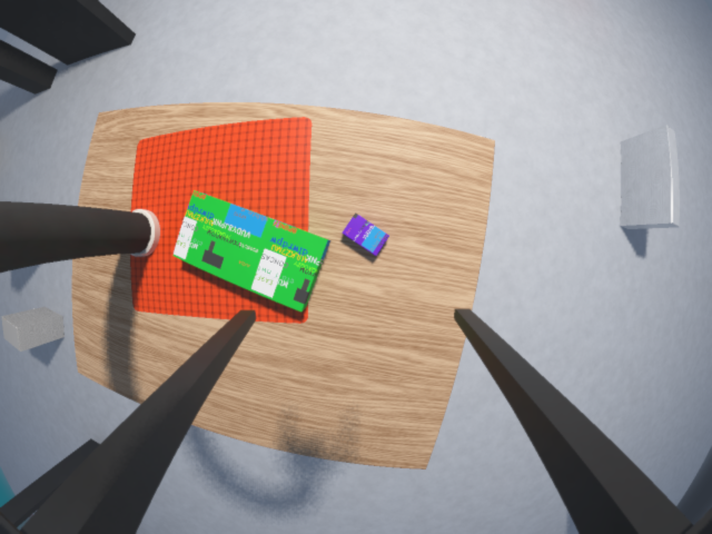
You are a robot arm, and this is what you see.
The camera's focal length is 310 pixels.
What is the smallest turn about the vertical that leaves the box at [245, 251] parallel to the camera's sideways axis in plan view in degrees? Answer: 21
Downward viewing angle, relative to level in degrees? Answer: 86
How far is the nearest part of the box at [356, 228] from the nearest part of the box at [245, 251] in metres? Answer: 0.02
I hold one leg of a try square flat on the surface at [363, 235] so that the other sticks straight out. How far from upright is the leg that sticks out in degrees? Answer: 0
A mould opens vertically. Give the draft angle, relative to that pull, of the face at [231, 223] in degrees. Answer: 90
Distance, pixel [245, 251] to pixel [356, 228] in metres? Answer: 0.17
